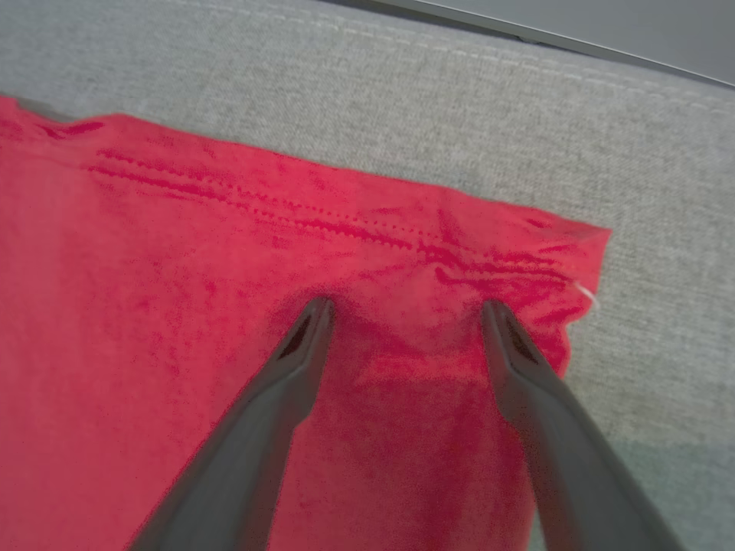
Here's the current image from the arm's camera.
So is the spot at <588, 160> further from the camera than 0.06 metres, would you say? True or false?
true
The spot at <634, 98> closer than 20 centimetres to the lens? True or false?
true
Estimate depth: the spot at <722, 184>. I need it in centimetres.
~11 centimetres
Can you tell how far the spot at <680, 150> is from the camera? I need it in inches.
~4 inches
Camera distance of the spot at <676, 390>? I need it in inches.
~4 inches
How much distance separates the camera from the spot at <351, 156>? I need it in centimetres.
~13 centimetres
